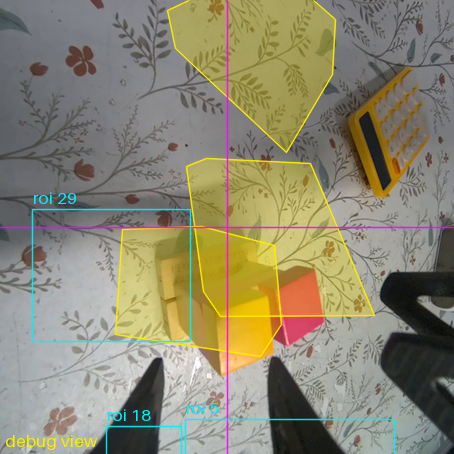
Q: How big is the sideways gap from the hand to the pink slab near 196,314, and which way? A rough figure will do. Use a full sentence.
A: Lining my fingers up with the pink slab near 196,314 takes a sideways move of 8 millimetres to the left.
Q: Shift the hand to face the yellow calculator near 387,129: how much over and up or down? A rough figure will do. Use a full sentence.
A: In its own frame, the gripper should go toward the yellow calculator near 387,129 by 181 millimetres to the right and 55 millimetres up.
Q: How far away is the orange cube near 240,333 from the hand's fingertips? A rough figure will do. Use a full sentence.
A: Measured from the fingertips, the orange cube near 240,333 is 29 millimetres away.
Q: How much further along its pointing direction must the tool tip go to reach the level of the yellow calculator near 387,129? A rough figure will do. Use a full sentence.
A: The approach-axis offset between the TCP and the yellow calculator near 387,129 is 213 millimetres.
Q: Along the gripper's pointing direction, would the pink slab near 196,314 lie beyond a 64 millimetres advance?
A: no
